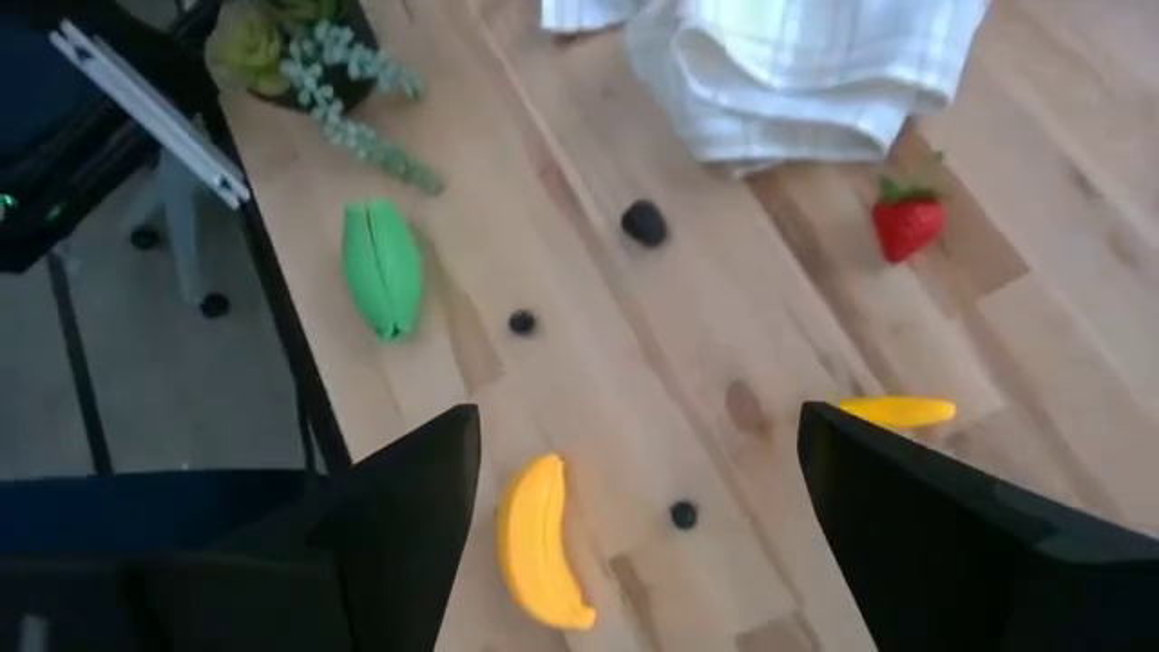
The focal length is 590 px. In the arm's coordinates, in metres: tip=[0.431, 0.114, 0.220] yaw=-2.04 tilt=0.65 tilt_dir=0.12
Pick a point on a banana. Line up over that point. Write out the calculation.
Banana: at (540, 542)
Where the gripper would land: (774, 426)
Offset right in the image ≈ -0.124 m
Offset up in the image ≈ -0.064 m
Image right, in the arm's axes = (cos(yaw), sin(yaw)) = (cos(-2.04), sin(-2.04)) = (-0.452, -0.892)
Image up, in the arm's axes = (-sin(yaw), cos(yaw)) = (0.892, -0.452)
Move = offset right × image right + offset up × image up = -0.124 × (-0.452, -0.892) + (-0.064) × (0.892, -0.452) = (-0.001, 0.140) m
Goal = tip + move = (0.431, 0.114) + (-0.001, 0.140) = (0.430, 0.254) m
Distance to move = √((-0.001)² + 0.140²) = 0.140 m
Lined up before moving (within 0.02 m)? 0.140 ≥ 0.02, so no
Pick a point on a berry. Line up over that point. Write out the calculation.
Berry: at (683, 517)
Where the gripper would land: (774, 426)
Offset right in the image ≈ -0.049 m
Offset up in the image ≈ -0.049 m
Image right, in the arm's axes = (cos(yaw), sin(yaw)) = (cos(-2.04), sin(-2.04)) = (-0.452, -0.892)
Image up, in the arm's axes = (-sin(yaw), cos(yaw)) = (0.892, -0.452)
Move = offset right × image right + offset up × image up = -0.049 × (-0.452, -0.892) + (-0.049) × (0.892, -0.452) = (-0.022, 0.066) m
Goal = tip + move = (0.431, 0.114) + (-0.022, 0.066) = (0.409, 0.180) m
Distance to move = √((-0.022)² + 0.066²) = 0.070 m
Lined up before moving (within 0.02 m)? 0.070 ≥ 0.02, so no
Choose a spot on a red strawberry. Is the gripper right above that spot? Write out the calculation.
Red strawberry: at (906, 221)
Where the gripper would land: (774, 426)
Offset right in the image ≈ 0.068 m
Offset up in the image ≈ 0.096 m
Image right, in the arm's axes = (cos(yaw), sin(yaw)) = (cos(-2.04), sin(-2.04)) = (-0.452, -0.892)
Image up, in the arm's axes = (-sin(yaw), cos(yaw)) = (0.892, -0.452)
Move = offset right × image right + offset up × image up = 0.068 × (-0.452, -0.892) + 0.096 × (0.892, -0.452) = (0.055, -0.104) m
Goal = tip + move = (0.431, 0.114) + (0.055, -0.104) = (0.486, 0.010) m
Distance to move = √(0.055² + (-0.104)²) = 0.118 m
Lined up (within 0.02 m)? 0.118 ≥ 0.02, so no
